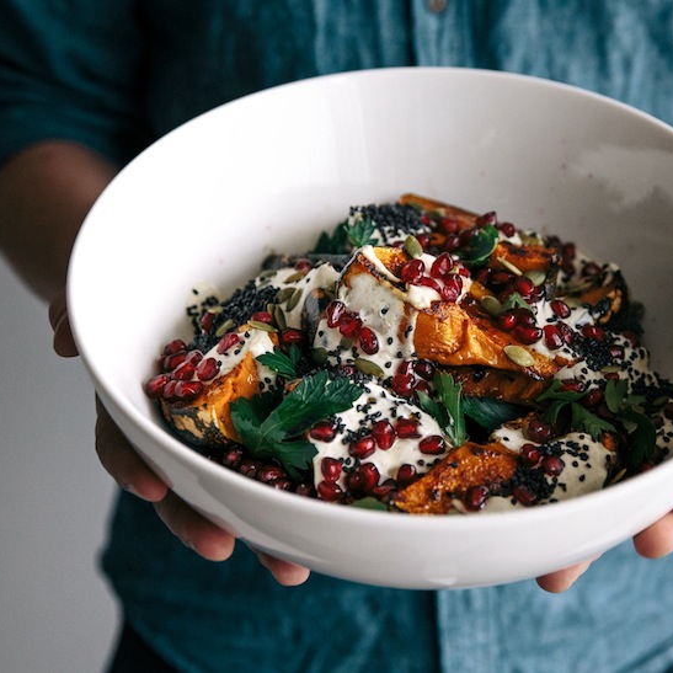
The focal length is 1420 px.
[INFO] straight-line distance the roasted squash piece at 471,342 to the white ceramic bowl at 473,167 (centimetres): 12
